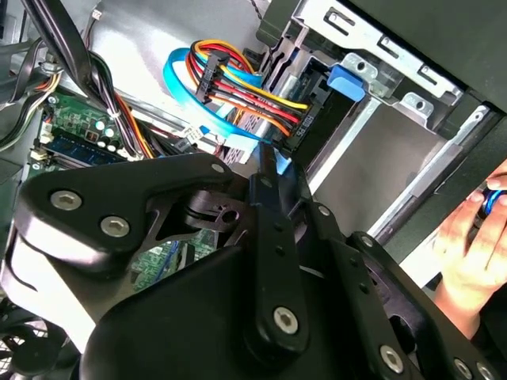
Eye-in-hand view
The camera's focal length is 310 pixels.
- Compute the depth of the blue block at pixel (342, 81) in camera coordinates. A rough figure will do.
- I'd estimate 13 cm.
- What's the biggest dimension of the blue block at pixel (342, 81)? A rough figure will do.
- Maybe 2 cm.
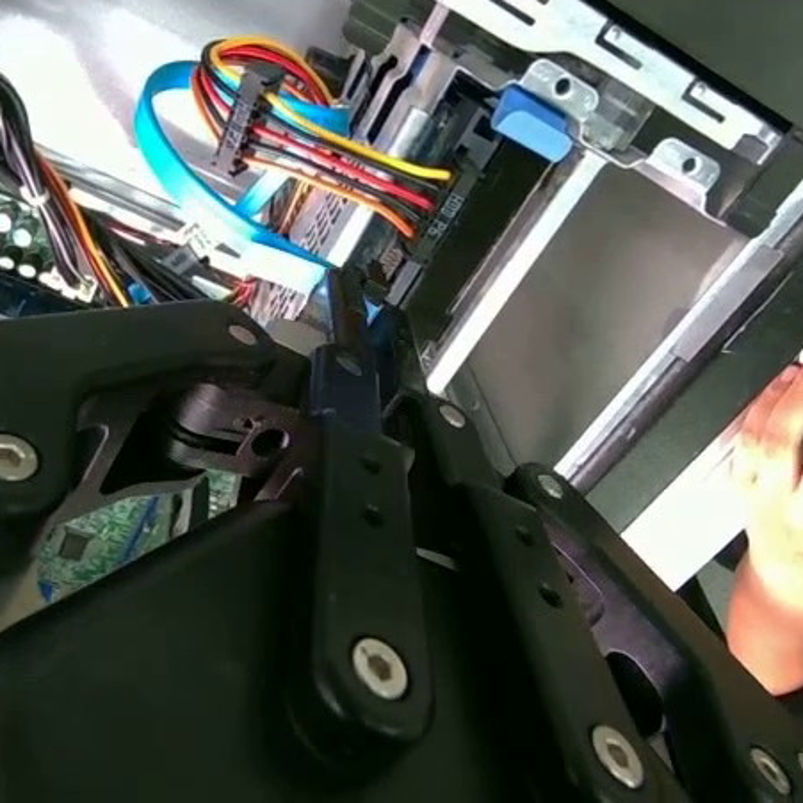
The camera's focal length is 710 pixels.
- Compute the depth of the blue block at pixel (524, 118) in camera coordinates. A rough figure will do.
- I'd estimate 14 cm.
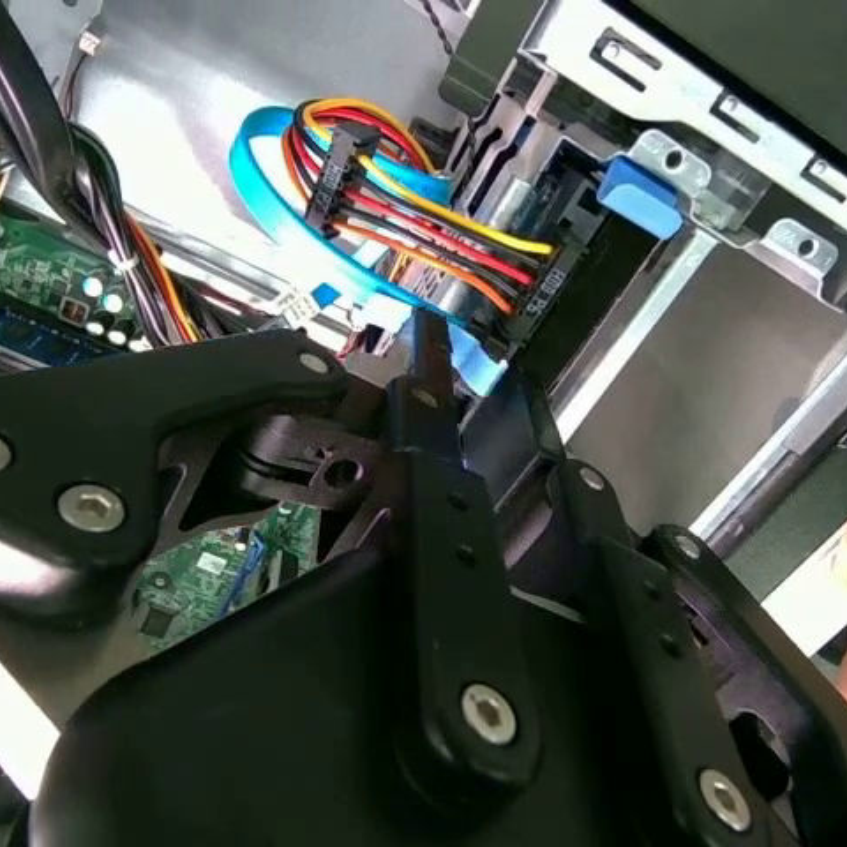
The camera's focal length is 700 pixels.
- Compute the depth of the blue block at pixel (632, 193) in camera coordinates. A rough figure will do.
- I'd estimate 13 cm.
